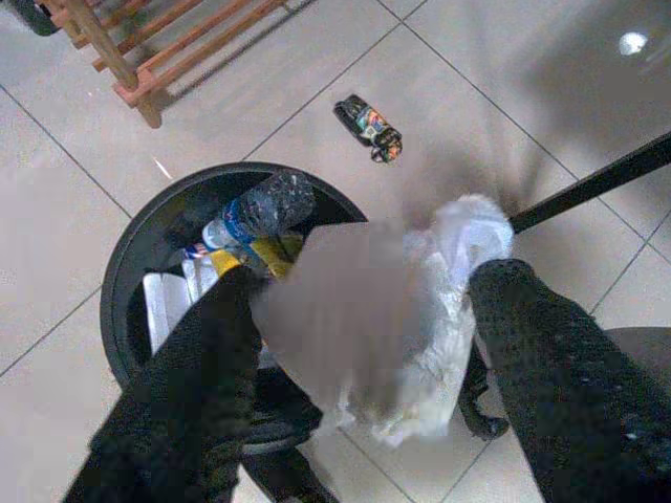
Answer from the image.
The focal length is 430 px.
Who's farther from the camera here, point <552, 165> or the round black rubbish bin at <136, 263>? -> Point <552, 165>
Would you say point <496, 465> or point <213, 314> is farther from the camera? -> Point <496, 465>
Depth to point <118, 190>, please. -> About 0.658 metres
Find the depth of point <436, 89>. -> About 0.742 metres
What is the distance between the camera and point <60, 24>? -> About 0.627 metres
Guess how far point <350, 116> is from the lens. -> About 0.690 metres
